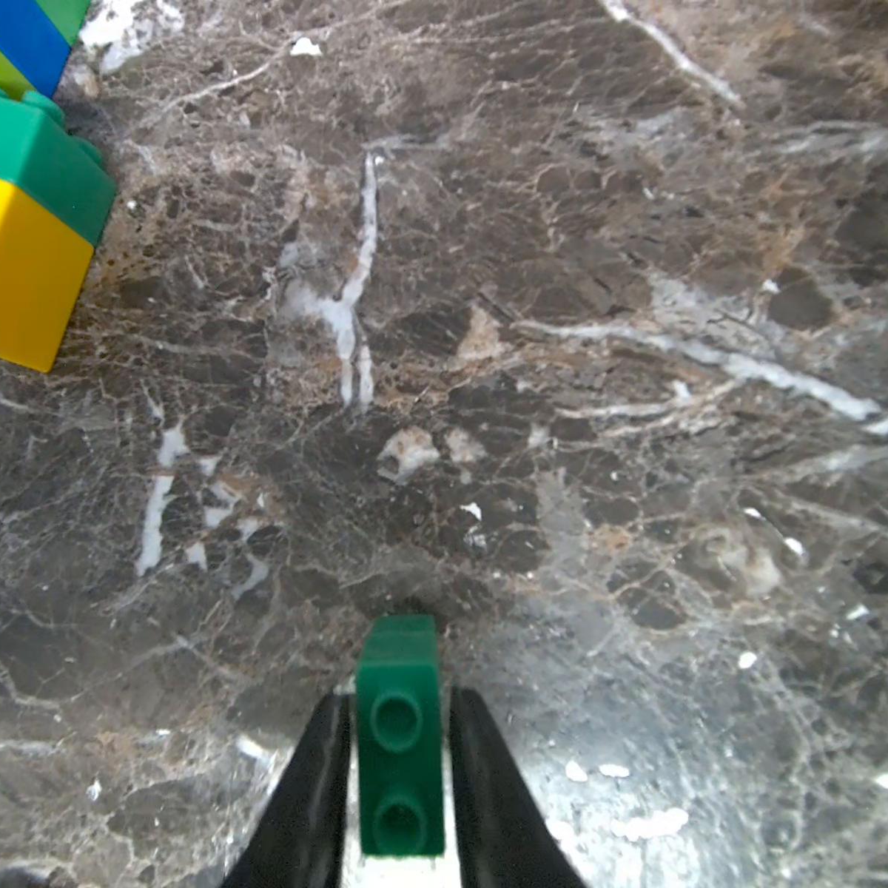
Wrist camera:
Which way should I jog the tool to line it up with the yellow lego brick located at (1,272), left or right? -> left
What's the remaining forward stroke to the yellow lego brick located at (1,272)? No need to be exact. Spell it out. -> six centimetres
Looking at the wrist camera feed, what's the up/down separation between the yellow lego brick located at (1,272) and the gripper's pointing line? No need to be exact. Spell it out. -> up: six centimetres
